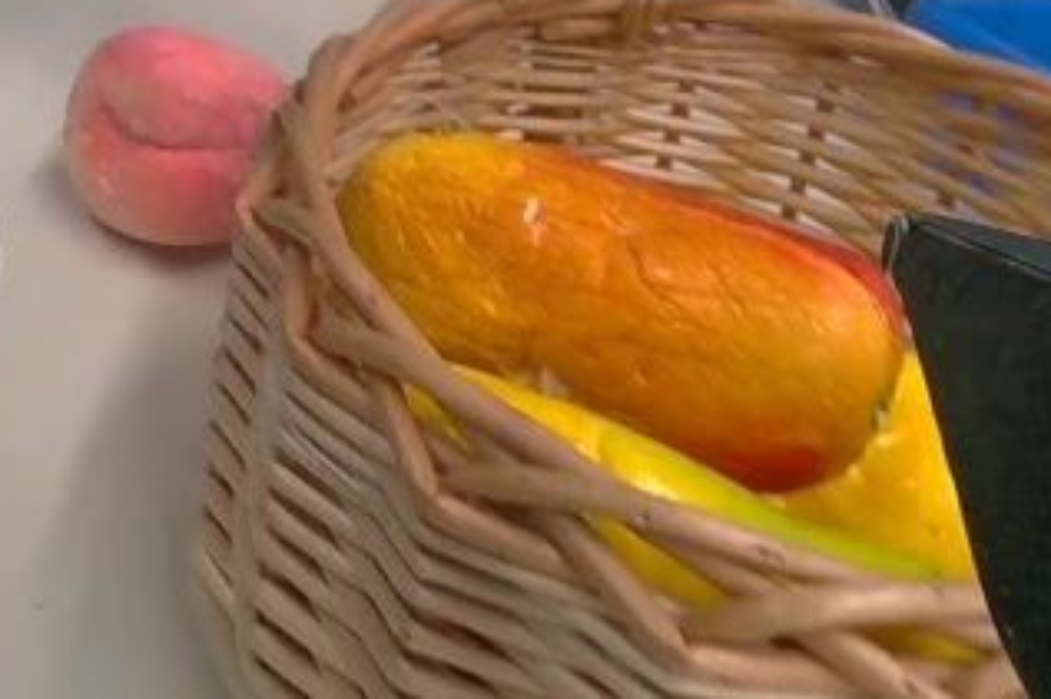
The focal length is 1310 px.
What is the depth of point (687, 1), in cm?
31.1
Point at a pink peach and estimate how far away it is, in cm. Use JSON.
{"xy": [170, 104], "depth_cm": 33.8}
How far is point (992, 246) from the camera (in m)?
0.09
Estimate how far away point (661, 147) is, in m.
0.33
